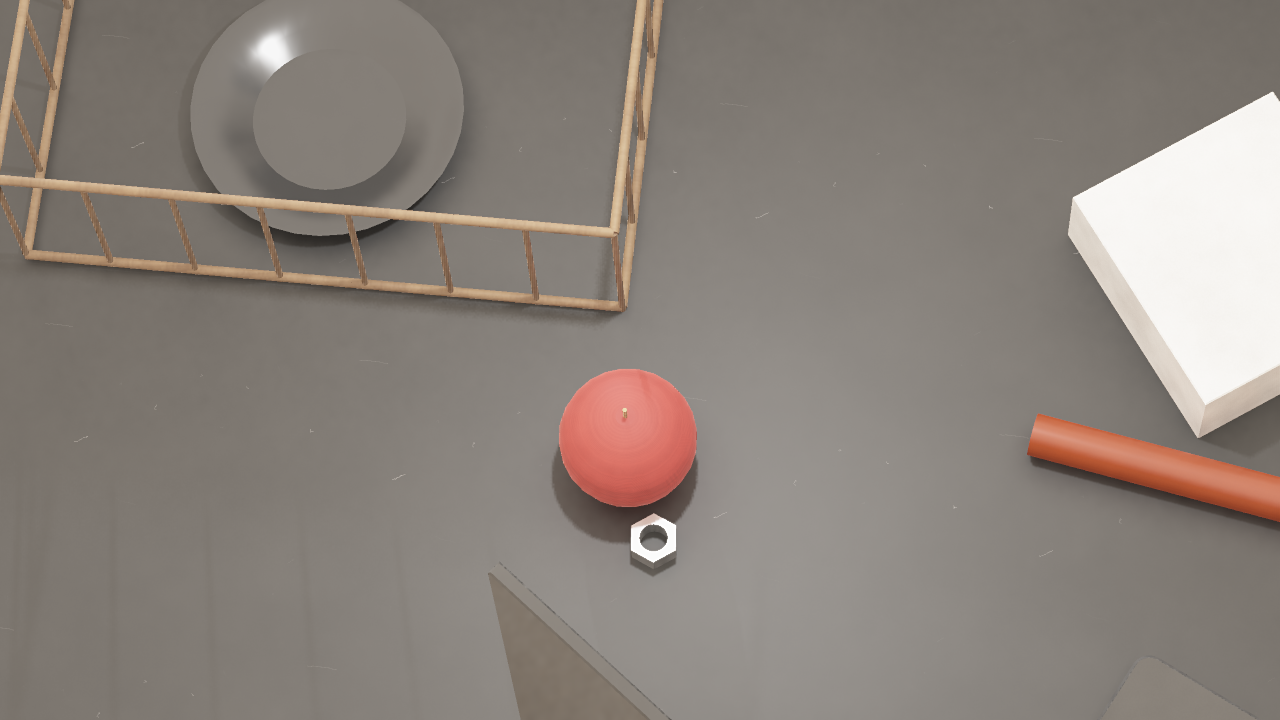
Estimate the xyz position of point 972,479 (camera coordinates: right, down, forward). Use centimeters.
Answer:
(19.2, 6.9, 260.6)

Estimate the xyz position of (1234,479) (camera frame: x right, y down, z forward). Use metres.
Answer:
(0.340, 0.068, 2.573)

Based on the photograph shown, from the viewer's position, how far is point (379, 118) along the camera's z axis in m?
2.697

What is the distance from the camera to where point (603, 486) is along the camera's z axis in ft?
8.395

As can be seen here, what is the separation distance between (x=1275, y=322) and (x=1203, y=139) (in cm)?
12.0

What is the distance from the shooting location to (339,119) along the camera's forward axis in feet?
8.850

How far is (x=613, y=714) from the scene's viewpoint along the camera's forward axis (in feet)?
7.138

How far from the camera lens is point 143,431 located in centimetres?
263.6

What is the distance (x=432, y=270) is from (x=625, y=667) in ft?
0.891

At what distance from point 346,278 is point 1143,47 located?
0.497 m

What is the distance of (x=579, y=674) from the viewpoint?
2165 millimetres

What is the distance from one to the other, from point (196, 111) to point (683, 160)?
292mm

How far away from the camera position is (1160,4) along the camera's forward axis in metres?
2.708

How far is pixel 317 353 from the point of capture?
264.9 cm
